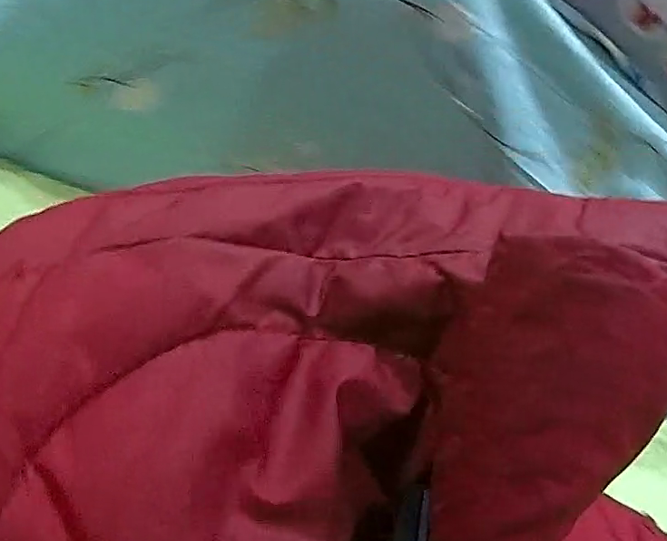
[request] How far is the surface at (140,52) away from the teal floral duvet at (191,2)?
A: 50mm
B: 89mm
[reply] A
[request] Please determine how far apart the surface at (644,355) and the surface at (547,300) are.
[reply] 19mm.
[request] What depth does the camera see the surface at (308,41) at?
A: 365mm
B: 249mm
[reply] A
